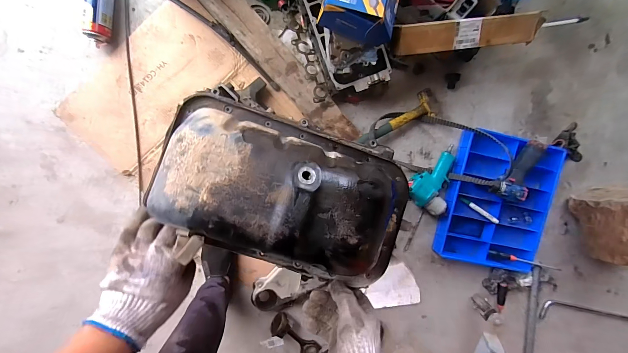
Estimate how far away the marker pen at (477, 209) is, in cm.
95.8
